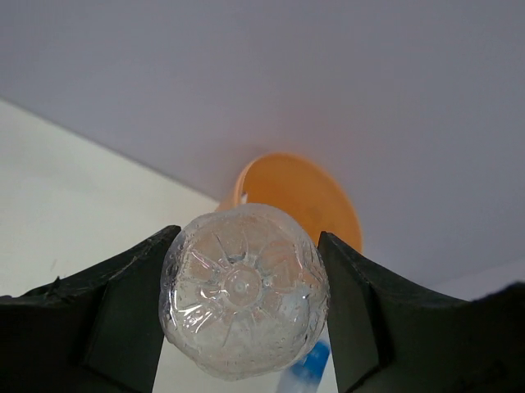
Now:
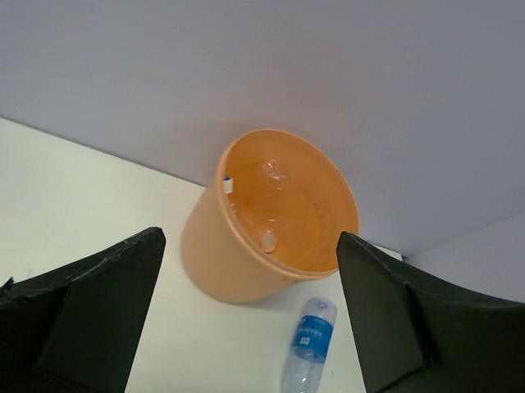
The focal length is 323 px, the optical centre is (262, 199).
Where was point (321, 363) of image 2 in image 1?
[316, 383]
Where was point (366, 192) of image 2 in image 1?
[372, 222]
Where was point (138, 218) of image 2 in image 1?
[155, 224]
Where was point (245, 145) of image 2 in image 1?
[263, 165]
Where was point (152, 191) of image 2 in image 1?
[170, 201]
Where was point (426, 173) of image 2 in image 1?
[431, 208]
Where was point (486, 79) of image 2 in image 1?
[490, 125]
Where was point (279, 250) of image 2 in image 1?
hidden
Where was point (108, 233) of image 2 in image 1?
[127, 236]
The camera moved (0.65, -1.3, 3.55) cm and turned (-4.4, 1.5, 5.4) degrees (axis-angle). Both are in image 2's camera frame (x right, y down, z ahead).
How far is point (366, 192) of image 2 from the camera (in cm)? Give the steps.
Match in image 1: (372, 222)
Lens distortion: small
With the camera's turn undone = (372, 222) rotated by (4.4, -1.5, -5.4) degrees = (363, 187)
Parallax in y = 187 - 192 = -5 px, too small to triangulate
Estimated depth ~ 66.9 cm
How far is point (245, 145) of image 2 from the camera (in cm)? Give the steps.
Match in image 1: (263, 165)
Lens distortion: small
With the camera's turn undone = (263, 165) rotated by (4.4, -1.5, -5.4) degrees = (250, 140)
Parallax in x = 250 - 245 = 5 px, too small to triangulate
Estimated depth ~ 47.6 cm
